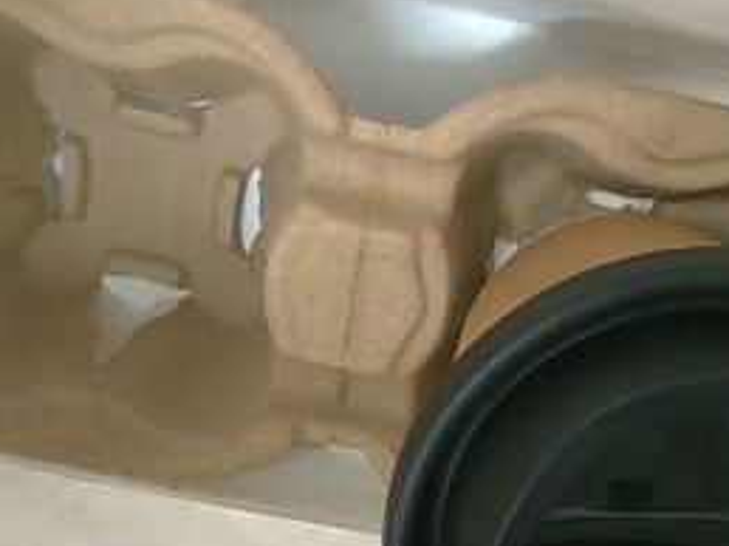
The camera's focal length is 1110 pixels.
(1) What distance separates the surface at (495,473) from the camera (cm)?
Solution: about 13.2 cm
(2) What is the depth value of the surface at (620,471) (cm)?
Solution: about 12.9 cm
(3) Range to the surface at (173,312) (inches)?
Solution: about 10.2 in
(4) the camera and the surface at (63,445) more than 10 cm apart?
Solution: yes
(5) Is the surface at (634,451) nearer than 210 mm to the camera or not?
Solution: yes
